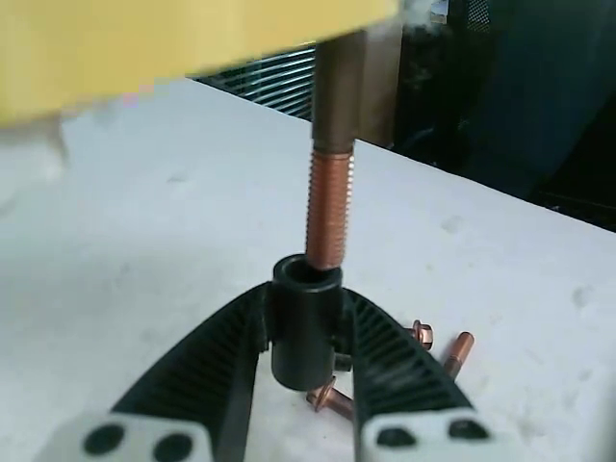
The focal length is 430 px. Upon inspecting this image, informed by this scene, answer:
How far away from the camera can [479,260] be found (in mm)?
338

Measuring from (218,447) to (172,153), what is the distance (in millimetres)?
403

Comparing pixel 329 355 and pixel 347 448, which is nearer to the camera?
pixel 329 355

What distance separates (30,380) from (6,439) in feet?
0.104

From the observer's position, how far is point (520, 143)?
434 millimetres

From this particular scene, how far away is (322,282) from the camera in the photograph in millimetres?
115

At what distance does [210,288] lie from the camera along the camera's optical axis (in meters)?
0.285

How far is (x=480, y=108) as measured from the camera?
17.83 inches

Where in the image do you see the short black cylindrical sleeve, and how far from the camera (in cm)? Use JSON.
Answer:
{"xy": [305, 323], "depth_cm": 11.4}

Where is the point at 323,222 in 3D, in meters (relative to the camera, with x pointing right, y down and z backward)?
(0.002, -0.002, -0.107)

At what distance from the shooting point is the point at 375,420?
0.079 metres

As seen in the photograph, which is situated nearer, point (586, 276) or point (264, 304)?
point (264, 304)

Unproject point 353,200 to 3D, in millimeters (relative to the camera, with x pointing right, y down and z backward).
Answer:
(33, -28, -395)

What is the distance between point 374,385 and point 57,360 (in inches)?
8.19

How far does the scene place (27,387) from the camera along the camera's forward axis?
0.214 m

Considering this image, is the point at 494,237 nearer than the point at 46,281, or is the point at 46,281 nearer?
the point at 46,281

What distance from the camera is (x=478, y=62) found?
48.6 centimetres

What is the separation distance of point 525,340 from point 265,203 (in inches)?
8.82
